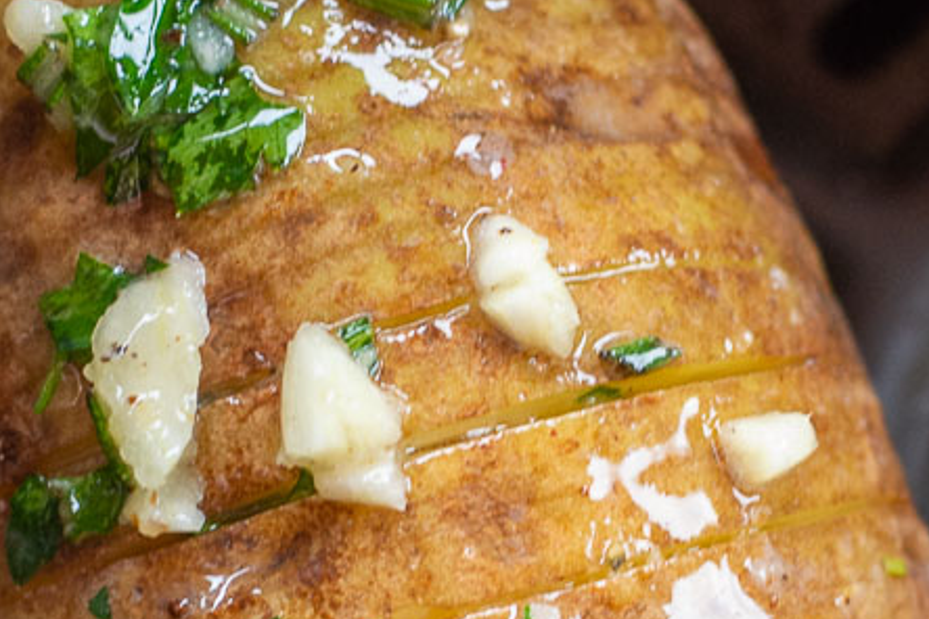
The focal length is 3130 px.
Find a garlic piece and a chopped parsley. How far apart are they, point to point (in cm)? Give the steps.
Garlic piece: at (153, 383), depth ~ 19.1 cm
Chopped parsley: at (180, 72), depth ~ 19.4 cm
Offset across the image ~ 2.0 cm
Depth offset = 19.4 - 19.1 = 0.3 cm
Straight-line distance = sqrt(offset across the image**2 + depth offset**2) = sqrt(2.0**2 + 0.3**2) = 2.0 cm
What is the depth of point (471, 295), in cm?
19.3
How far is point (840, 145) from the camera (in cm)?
25.8
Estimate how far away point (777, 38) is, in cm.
25.7
